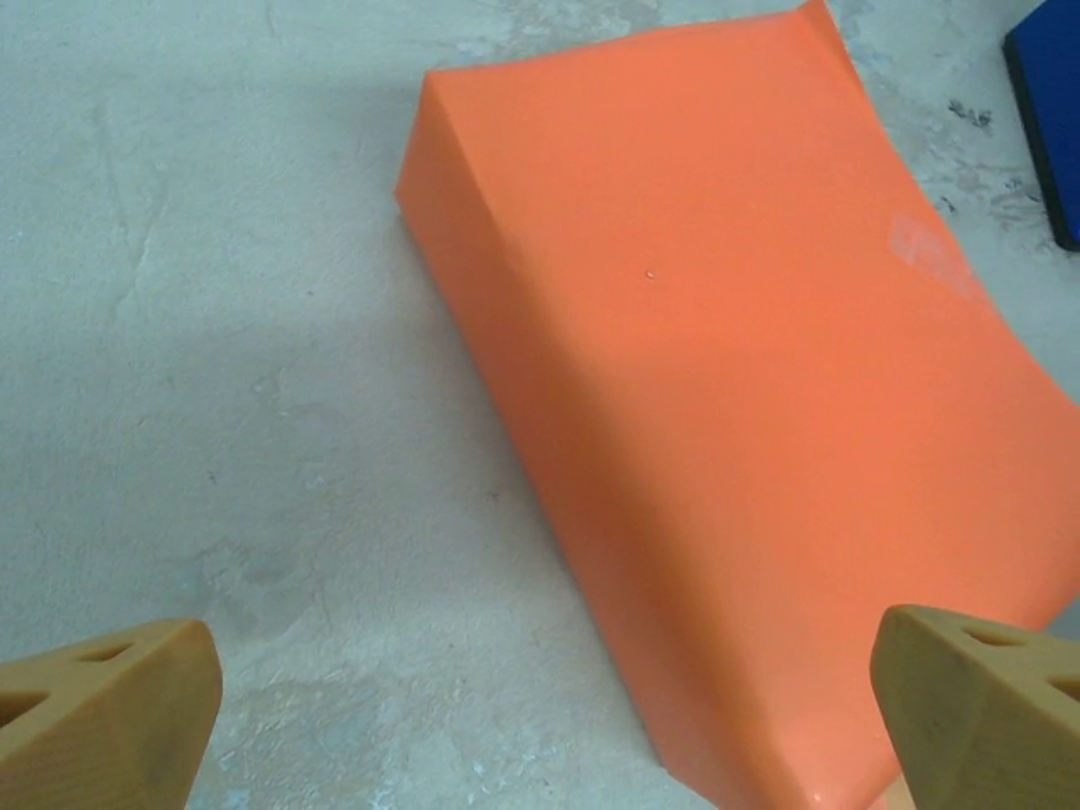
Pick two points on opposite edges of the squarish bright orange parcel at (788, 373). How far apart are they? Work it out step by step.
True span: about 15.5 cm
Opposite edges: (537, 493), (979, 283)
Apparent span = sqrt((979 - 537)^2 + (493 - 283)^2) = 489 px
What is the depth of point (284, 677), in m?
0.186
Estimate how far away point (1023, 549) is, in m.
0.179
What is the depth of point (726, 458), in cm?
16.6
